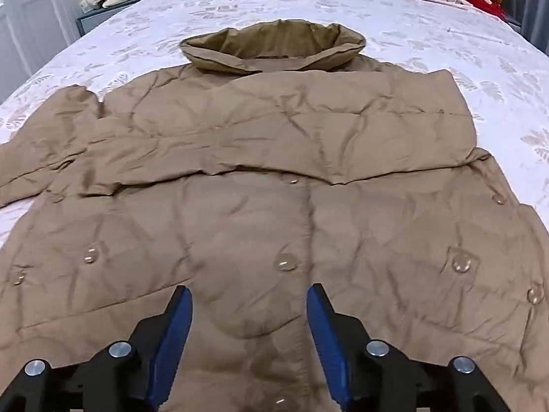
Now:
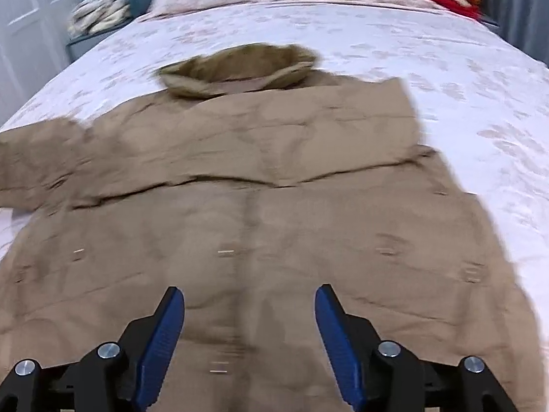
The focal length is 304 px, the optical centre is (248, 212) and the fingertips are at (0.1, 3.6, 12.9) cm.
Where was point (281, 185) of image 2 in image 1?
[335, 182]
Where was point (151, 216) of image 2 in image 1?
[183, 212]
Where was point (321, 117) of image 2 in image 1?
[375, 106]
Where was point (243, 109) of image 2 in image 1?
[285, 90]
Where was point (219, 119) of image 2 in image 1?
[259, 100]
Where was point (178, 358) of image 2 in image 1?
[222, 384]
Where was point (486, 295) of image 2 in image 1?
[546, 318]
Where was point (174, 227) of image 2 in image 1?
[213, 227]
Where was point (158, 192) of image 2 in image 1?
[190, 183]
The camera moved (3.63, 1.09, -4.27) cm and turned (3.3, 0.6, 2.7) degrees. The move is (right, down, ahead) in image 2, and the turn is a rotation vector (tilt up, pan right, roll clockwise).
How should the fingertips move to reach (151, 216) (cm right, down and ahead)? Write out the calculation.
In image 1: (183, 212)
Lens distortion: too large to triangulate
Depth by eye: about 25.8 cm
Right of the camera: about -8.5 cm
Down from the camera: about 0.4 cm
From the fingertips = (right, down, depth) - fingertips = (-8.5, 0.4, 25.8) - (0.1, 3.6, 12.9) = (-8.6, -3.2, 12.9) cm
Is that point where the fingertips would close? no
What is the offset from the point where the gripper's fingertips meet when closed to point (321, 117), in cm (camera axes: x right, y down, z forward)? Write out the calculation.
In image 1: (375, 106)
Lens distortion: too large to triangulate
Depth by eye: about 32.3 cm
Right of the camera: about 8.2 cm
Down from the camera: about -10.7 cm
From the fingertips = (right, down, depth) - fingertips = (8.2, -10.7, 32.3) - (0.1, 3.6, 12.9) = (8.1, -14.3, 19.4) cm
Is that point where the fingertips would close? no
